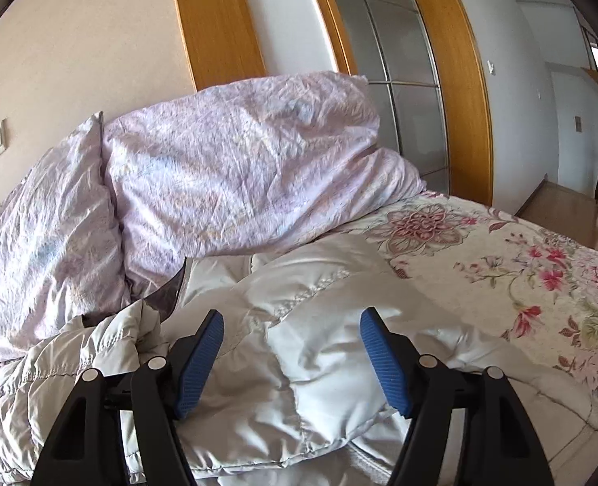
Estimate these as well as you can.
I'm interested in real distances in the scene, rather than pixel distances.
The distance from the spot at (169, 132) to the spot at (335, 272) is 34.9 cm.
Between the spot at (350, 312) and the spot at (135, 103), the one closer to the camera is the spot at (350, 312).
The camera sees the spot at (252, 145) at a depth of 35.0 cm.
